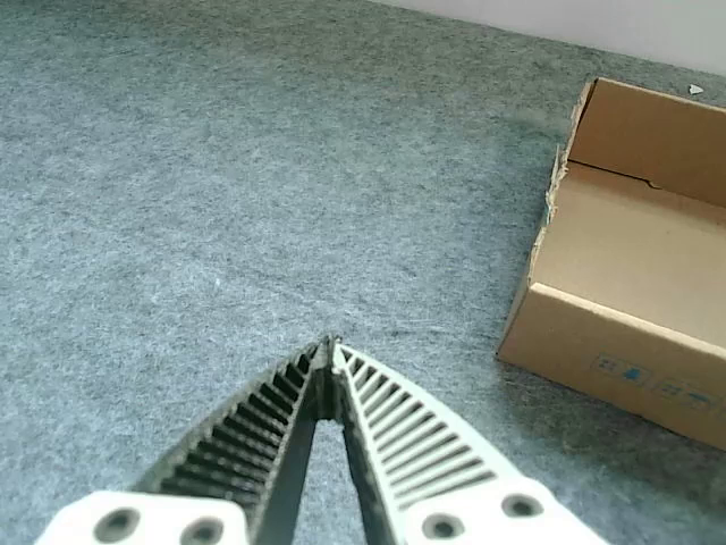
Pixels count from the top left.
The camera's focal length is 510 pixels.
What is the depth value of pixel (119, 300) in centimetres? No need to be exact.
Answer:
About 23 centimetres.
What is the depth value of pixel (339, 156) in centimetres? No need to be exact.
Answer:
About 30 centimetres.
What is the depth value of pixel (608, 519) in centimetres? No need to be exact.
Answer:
About 18 centimetres.
